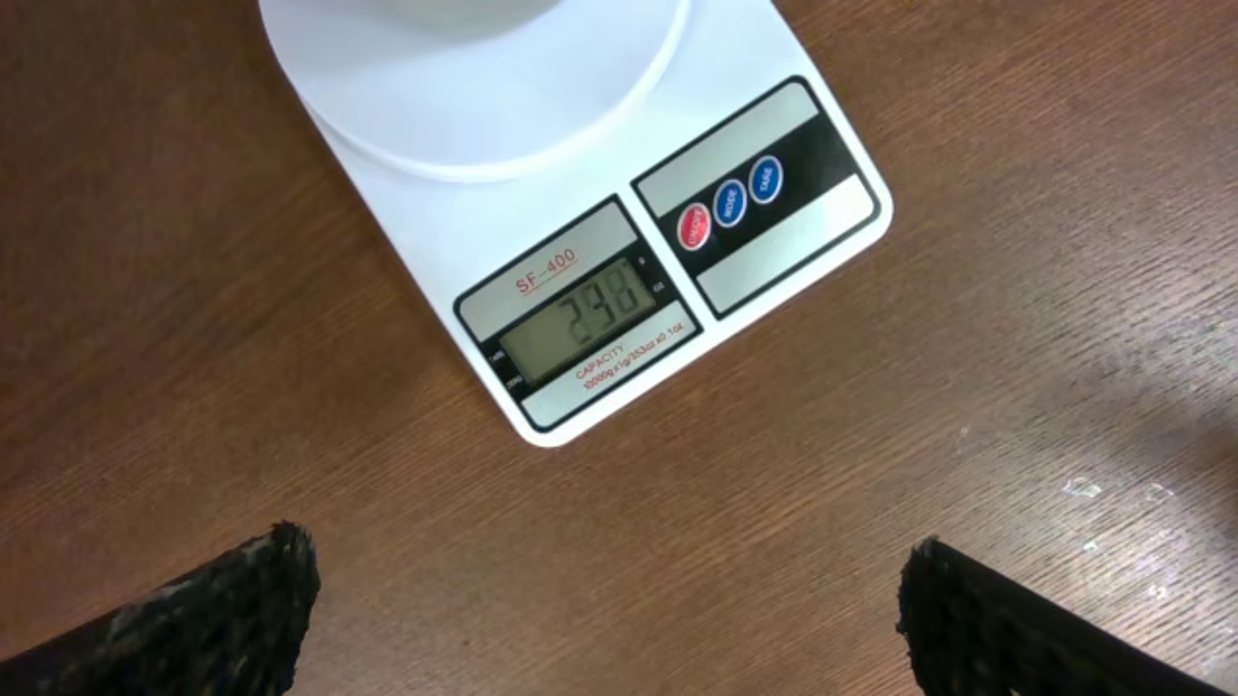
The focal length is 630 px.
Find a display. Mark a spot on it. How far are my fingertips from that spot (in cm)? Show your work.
Where the fingertips would meet: pixel (614, 572), depth: about 9.5 cm
Display: pixel (608, 300), depth: about 21.3 cm
Ahead = object depth - fingertip depth = 21.3 - 9.5 = 11.8 cm
Right of the fingertips: about -0.3 cm
Down from the fingertips: about -5.0 cm
Total distance = sqrt(ahead^2 + right^2 + down^2) = sqrt(11.8^2 + (-0.3)^2 + (-5.0)^2) = 12.8 cm
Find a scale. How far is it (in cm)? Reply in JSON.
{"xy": [600, 151], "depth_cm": 21.0}
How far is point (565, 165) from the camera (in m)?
0.21
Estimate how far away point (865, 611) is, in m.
0.23
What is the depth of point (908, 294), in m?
0.23
